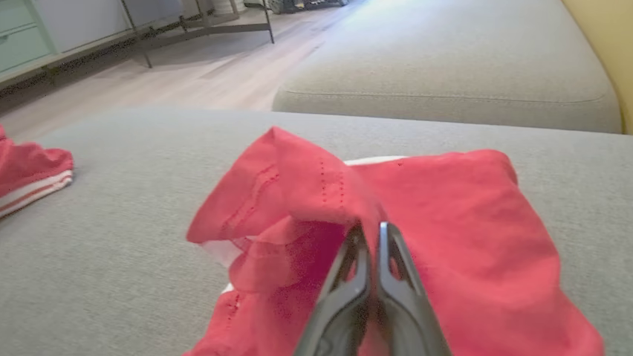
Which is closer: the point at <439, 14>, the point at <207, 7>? The point at <439, 14>.
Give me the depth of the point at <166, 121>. Approximately 19.3 inches.
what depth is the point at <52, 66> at Approximately 91.7 inches.
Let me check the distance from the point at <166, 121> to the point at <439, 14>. Approximately 25.4 inches.
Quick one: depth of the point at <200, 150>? Approximately 15.2 inches.
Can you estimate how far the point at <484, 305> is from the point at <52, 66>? Approximately 109.7 inches.
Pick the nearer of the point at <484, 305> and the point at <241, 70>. The point at <484, 305>.
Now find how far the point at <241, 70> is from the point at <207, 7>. Approximately 64.1 inches.
